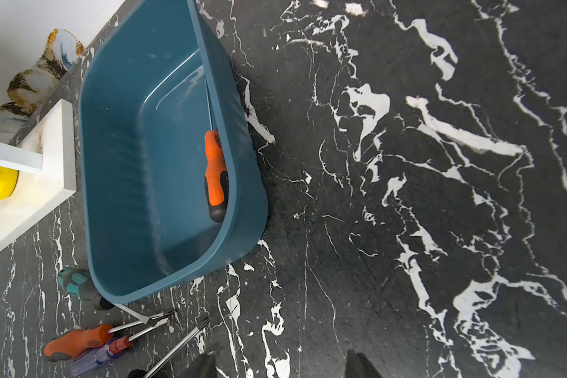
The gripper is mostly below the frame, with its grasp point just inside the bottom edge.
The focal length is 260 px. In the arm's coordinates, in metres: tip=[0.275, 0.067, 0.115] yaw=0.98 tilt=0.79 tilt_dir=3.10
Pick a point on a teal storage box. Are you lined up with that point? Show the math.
Teal storage box: pixel (130, 163)
Going straight down, the gripper lands at: (350, 321)
Offset right in the picture ≈ -0.232 m
Offset up in the picture ≈ 0.141 m
Picture right, in the arm's axes = (cos(yaw), sin(yaw)) = (cos(0.98), sin(0.98)) = (0.557, 0.830)
Picture up, in the arm's axes = (-sin(yaw), cos(yaw)) = (-0.830, 0.557)
Move = offset right × picture right + offset up × picture up = -0.232 × (0.557, 0.830) + 0.141 × (-0.830, 0.557) = (-0.246, -0.114) m
Target = tip + move = (0.275, 0.067) + (-0.246, -0.114) = (0.029, -0.047) m
Distance to move = √((-0.246)² + (-0.114)²) = 0.271 m
Lined up (within 0.02 m)? 0.271 ≥ 0.02, so no
